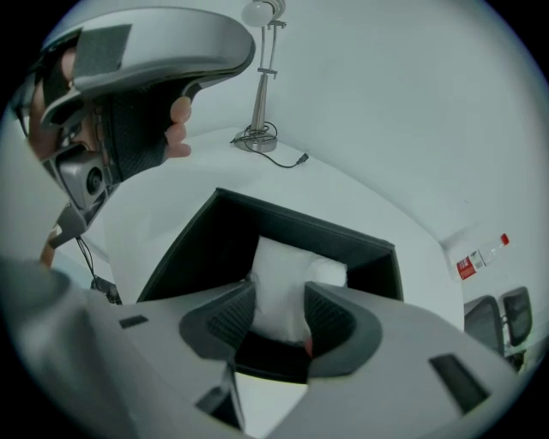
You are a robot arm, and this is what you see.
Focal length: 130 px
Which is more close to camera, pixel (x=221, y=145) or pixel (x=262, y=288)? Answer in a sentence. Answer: Looking at pixel (x=221, y=145) and pixel (x=262, y=288), the camera sits closer to pixel (x=262, y=288).
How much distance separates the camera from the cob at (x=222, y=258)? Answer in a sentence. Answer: I can't tell, because I don't see any cob.
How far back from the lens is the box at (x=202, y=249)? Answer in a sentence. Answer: From where the picture was taken, the box at (x=202, y=249) is about 11.2 cm away.
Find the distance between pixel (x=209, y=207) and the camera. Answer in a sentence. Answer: Pixel (x=209, y=207) appears at a camera distance of 10.7 cm.
